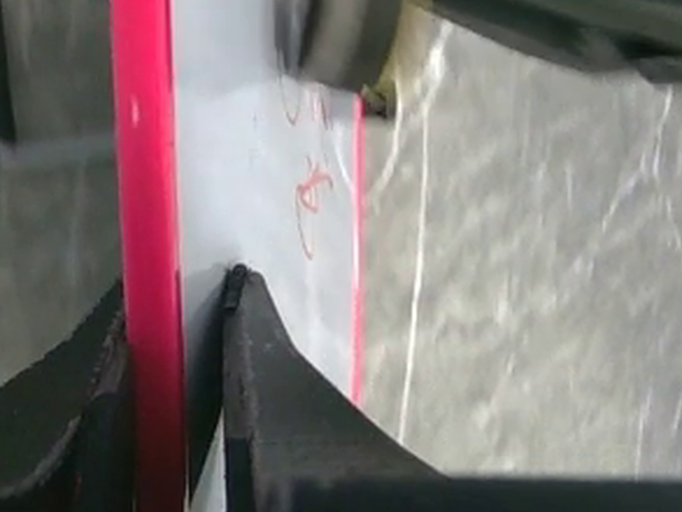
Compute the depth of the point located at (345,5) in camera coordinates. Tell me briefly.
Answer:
Maybe 0.172 meters.
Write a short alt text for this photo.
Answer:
Black gripper fingers hold the pink edge of a white board with red scribbles, above a gray streaked surface.
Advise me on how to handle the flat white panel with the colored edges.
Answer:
Grip it firmly by its edge and avoid rubbing the marked surface unless you mean to wipe it.
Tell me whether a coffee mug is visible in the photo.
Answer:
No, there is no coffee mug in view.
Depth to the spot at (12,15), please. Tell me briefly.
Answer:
Looks like 0.286 meters.
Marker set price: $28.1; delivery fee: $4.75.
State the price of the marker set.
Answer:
$28.1
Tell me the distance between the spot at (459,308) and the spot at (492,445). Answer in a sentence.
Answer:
I get 0.083 meters.
